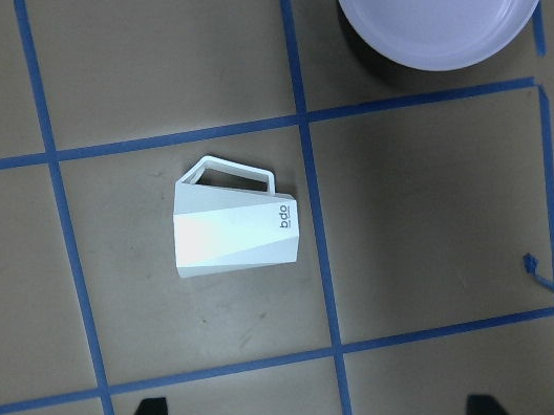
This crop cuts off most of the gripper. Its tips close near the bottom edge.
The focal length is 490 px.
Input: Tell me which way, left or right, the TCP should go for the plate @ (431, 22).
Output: right
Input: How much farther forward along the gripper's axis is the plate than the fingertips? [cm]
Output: roughly 32.2 cm
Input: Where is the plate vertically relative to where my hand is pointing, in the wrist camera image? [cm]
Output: up by 22.0 cm
